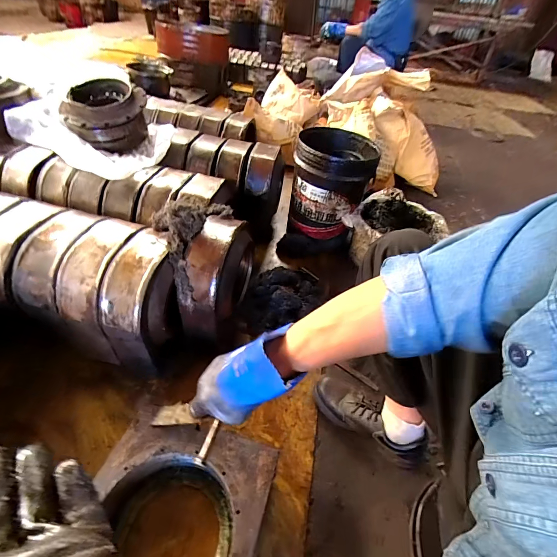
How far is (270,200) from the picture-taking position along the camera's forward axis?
3.699 ft

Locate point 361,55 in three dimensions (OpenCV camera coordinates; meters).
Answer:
(0.468, -1.262, 1.713)

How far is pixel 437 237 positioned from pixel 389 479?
2.507 feet

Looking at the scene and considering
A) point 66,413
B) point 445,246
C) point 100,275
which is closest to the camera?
point 445,246

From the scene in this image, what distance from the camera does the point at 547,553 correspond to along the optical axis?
0.202 metres

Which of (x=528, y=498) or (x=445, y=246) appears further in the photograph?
(x=445, y=246)

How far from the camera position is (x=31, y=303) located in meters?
0.641

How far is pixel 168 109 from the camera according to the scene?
50.40 inches

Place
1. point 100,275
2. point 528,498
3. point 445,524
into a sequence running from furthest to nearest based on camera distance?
1. point 100,275
2. point 445,524
3. point 528,498

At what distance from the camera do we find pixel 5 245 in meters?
0.630

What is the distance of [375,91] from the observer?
174.7cm

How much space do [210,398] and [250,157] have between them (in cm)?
86.6

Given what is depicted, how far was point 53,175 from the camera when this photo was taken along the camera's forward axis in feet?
2.865

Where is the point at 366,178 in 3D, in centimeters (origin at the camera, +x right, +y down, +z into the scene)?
(29.1, -33.1, 100.0)

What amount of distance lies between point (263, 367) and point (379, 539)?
1.655ft

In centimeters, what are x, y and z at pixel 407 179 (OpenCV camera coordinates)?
(70.4, -54.3, 165.5)

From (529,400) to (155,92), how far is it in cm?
212.4

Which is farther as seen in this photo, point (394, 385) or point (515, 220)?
point (394, 385)

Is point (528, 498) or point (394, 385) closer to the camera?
point (528, 498)

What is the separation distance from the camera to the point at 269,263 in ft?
3.688

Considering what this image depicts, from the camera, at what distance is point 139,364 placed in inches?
29.49

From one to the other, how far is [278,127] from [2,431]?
5.488 feet

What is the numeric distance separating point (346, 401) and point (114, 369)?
1.913 ft
